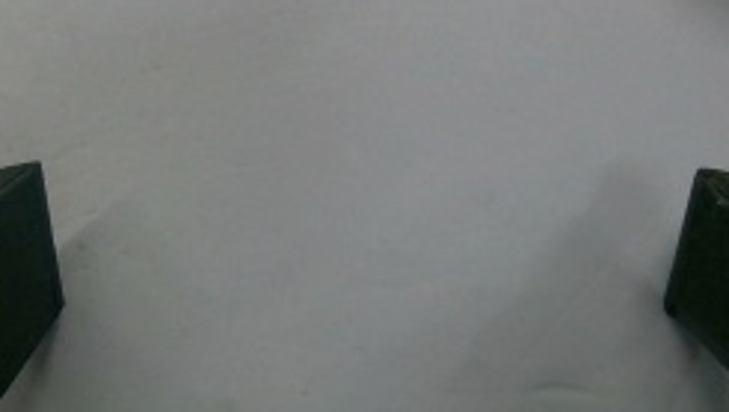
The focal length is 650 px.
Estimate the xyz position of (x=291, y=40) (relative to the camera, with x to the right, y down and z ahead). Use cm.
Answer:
(-1.3, -3.1, 11.8)

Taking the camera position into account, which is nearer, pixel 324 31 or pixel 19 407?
pixel 19 407

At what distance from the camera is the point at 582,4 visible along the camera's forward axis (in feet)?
0.42

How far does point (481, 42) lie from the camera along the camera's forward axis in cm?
12.1

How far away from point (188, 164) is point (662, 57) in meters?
0.09

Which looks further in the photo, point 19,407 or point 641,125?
point 641,125

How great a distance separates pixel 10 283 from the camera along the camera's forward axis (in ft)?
0.24

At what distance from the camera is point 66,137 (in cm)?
10.6

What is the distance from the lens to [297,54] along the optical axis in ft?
0.38

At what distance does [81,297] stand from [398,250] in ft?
0.16

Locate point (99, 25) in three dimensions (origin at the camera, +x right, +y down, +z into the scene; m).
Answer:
(-0.049, -0.033, 0.116)

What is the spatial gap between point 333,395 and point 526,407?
0.03m

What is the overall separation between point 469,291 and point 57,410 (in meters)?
0.06

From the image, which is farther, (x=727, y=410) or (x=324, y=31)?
(x=324, y=31)

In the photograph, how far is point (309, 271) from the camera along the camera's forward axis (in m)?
0.10

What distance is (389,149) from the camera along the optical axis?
110mm

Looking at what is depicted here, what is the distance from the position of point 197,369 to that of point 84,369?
0.053 ft

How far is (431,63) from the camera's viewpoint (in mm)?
118

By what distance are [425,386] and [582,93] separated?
0.06 meters

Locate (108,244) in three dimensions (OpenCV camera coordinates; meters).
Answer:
(-0.040, 0.006, 0.098)

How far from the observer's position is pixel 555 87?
0.12 metres
